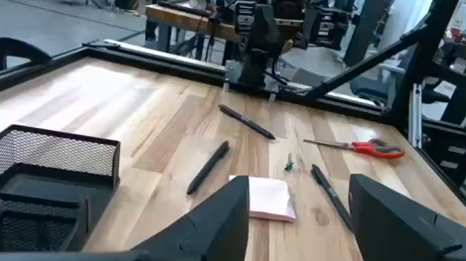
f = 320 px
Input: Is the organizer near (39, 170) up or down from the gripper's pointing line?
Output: The gripper should go down.
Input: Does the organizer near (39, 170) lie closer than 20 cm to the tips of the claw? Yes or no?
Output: no
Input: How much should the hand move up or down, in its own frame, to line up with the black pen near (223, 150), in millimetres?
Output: Shift 126 mm down.
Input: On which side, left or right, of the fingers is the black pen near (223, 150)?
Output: Left, no doubt.
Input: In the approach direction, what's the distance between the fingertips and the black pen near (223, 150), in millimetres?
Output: Roughly 336 mm ahead of the tips.
